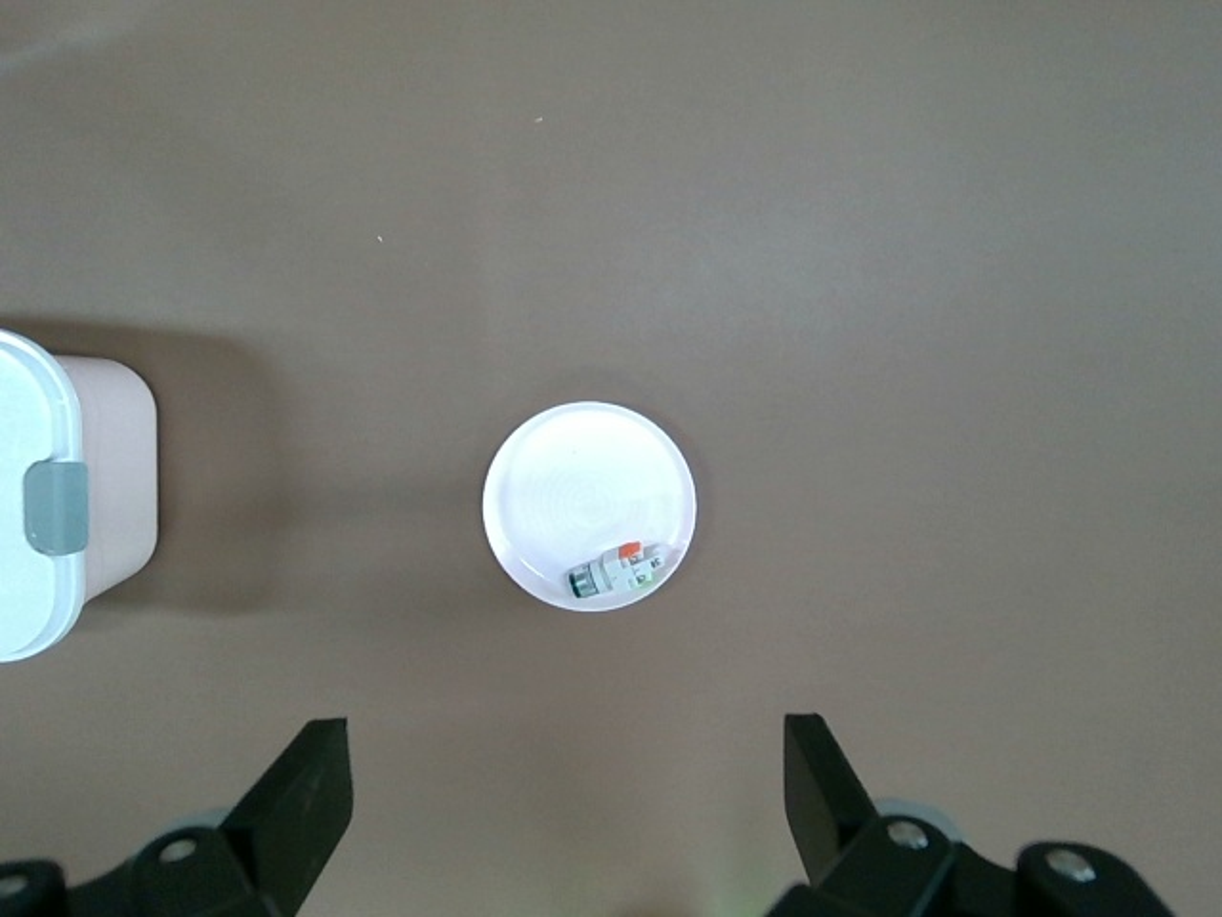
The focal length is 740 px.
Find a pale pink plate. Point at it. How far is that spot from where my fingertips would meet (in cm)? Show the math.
Where the fingertips would meet: at (566, 730), depth: about 16.4 cm
Pale pink plate: at (554, 488), depth: about 65.4 cm
Ahead = object depth - fingertip depth = 65.4 - 16.4 = 49.0 cm
Right of the fingertips: about -4.3 cm
Down from the fingertips: about -3.6 cm
Distance = sqrt(ahead^2 + right^2 + down^2) = sqrt(49.0^2 + (-4.3)^2 + (-3.6)^2) = 49.3 cm
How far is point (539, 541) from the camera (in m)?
0.661
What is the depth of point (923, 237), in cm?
62.1
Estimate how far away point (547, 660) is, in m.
0.679
